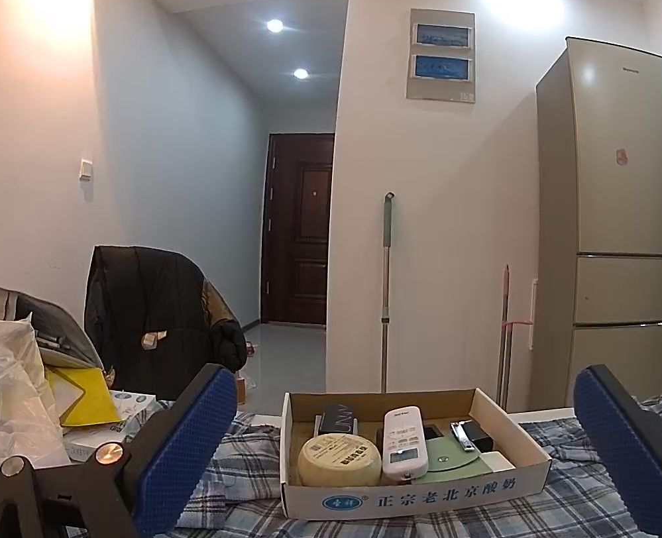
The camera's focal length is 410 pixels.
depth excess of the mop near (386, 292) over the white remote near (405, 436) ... 1393 mm
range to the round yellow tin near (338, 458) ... 314 mm
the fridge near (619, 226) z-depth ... 1129 mm
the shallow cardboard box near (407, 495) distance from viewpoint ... 290 mm
